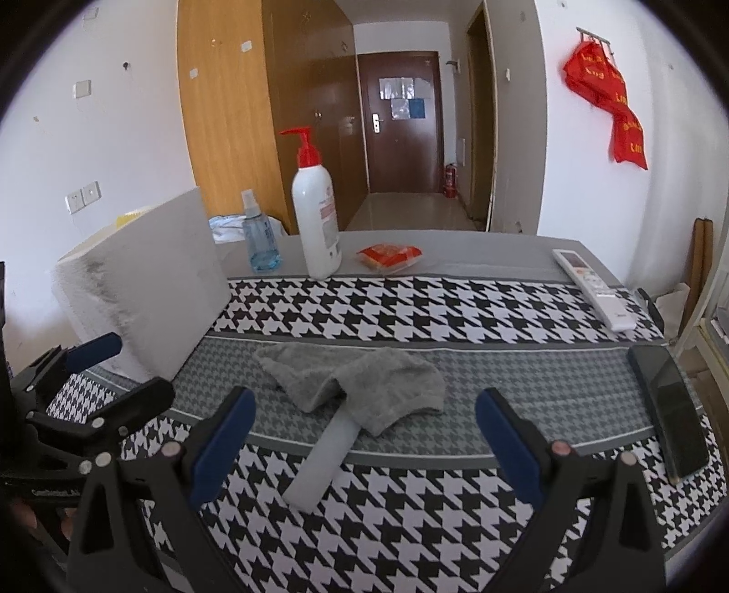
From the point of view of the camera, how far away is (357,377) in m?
0.194

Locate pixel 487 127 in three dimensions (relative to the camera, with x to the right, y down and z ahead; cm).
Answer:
(112.1, -167.1, 196.6)

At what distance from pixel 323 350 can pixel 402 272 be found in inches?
6.52

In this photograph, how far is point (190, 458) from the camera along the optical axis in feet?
0.201

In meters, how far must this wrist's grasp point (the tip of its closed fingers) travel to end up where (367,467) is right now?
0.080

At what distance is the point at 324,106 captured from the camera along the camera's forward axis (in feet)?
5.687

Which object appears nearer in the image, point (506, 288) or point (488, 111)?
point (506, 288)

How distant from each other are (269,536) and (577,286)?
440 millimetres

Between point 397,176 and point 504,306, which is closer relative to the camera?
point 504,306

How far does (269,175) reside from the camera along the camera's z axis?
1.271 meters

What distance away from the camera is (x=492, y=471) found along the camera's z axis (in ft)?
0.497

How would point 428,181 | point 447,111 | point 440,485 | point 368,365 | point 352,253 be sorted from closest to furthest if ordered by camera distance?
point 440,485 → point 368,365 → point 352,253 → point 447,111 → point 428,181

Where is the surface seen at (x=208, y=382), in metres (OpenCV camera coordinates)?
(-0.153, 0.071, 0.238)

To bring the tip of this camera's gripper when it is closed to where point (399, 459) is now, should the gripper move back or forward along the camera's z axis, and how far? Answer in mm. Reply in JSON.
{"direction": "forward", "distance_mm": 41}

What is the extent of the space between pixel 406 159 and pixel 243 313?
364.2 cm

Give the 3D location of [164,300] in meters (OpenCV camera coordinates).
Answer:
(-0.201, -0.010, 0.228)

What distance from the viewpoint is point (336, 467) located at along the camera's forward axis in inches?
6.48

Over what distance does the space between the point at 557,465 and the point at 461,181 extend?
3.442 metres

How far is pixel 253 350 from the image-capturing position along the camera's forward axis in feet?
0.890

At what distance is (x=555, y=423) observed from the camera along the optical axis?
0.556 ft

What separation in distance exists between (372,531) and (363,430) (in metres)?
0.077

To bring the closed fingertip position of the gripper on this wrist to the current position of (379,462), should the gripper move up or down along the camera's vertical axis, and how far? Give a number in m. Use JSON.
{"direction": "down", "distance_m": 0.067}

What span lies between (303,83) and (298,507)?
200.8 cm

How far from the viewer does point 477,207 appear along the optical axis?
2.483 meters

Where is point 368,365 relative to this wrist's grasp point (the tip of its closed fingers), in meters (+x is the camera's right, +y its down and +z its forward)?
(0.002, 0.004, 0.076)

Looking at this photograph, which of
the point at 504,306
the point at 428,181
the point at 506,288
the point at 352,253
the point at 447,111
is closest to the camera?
the point at 504,306

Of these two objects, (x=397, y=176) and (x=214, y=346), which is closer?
(x=214, y=346)
